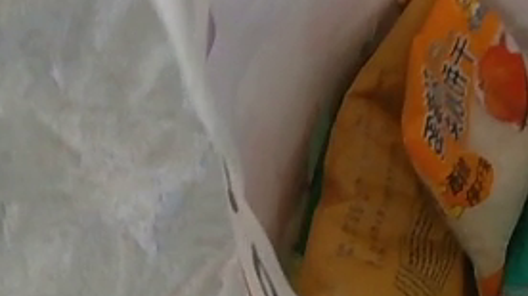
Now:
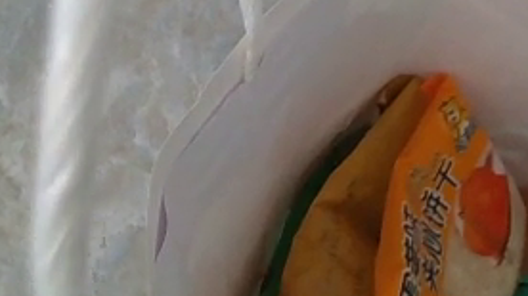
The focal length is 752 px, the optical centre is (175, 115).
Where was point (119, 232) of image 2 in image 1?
[175, 187]
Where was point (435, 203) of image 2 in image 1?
[454, 75]
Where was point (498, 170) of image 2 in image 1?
[512, 49]
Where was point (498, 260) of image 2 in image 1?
[520, 126]
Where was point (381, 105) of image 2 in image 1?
[401, 5]
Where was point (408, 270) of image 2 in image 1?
[431, 114]
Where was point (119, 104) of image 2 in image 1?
[166, 74]
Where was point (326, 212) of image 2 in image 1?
[359, 100]
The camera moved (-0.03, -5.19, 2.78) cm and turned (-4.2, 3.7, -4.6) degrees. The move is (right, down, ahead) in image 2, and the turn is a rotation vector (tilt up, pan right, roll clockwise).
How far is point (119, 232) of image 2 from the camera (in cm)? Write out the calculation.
Match in image 1: (175, 187)
Lens distortion: small
Without the rotation = (175, 187) rotated by (4.2, -3.7, 4.6) degrees = (123, 130)
Parallax in y = 130 - 232 = -102 px
Pixels from centre = 130 - 115 = 15 px
Depth = (focal length · move down - pixels from centre · move ahead) / parallax = (752 · (-5.19) - 15 · 2.78) / (-102) = (-3902.88 - 41.7) / (-102) = -3944.58 / (-102) = 38.7 cm
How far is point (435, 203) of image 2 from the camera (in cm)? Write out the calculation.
Match in image 1: (454, 75)
Lens distortion: small
Without the rotation = (454, 75) rotated by (4.2, -3.7, 4.6) degrees = (406, 41)
Parallax in y = 41 - 203 = -162 px
Pixels from centre = 41 - 115 = -74 px
Depth = (focal length · move down - pixels from centre · move ahead) / parallax = (752 · (-5.19) - (-74) · 2.78) / (-162) = (-3902.88 - (-205.72)) / (-162) = -3697.16 / (-162) = 22.8 cm
